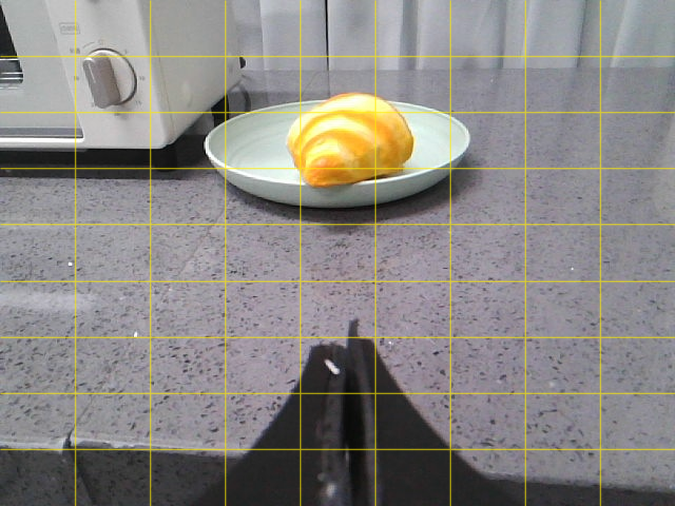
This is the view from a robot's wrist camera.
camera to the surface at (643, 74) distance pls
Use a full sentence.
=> The range from the camera to the surface at (643, 74) is 65.3cm.
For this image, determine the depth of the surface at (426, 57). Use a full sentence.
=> Measured from the camera, the surface at (426, 57) is 70.7cm away.
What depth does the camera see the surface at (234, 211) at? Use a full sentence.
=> The surface at (234, 211) appears at a camera distance of 34.6cm.
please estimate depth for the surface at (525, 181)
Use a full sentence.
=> The z-distance from the camera to the surface at (525, 181) is 37.4cm.
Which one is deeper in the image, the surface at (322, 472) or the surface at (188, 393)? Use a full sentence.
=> Out of the surface at (188, 393) and the surface at (322, 472), the one further from the camera is the surface at (188, 393).
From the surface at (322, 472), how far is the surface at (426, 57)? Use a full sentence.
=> The actual distance between the surface at (322, 472) and the surface at (426, 57) is close to 70.9cm.
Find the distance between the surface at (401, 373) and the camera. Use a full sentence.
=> In camera coordinates, the surface at (401, 373) has a depth of 21.1cm.
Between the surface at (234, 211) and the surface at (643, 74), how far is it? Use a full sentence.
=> Measured point to point, the surface at (643, 74) and the surface at (234, 211) are 57.8cm apart.
